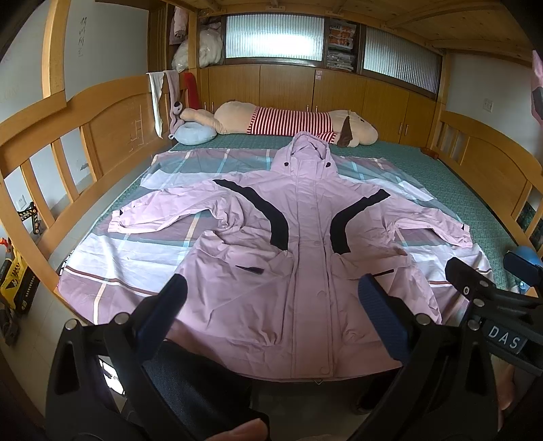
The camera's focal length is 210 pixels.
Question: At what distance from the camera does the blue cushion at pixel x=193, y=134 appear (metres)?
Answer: Estimated at 1.041 meters.

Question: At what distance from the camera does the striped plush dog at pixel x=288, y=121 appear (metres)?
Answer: Estimated at 1.195 meters.

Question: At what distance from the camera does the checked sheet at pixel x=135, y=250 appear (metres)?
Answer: Estimated at 0.470 meters.

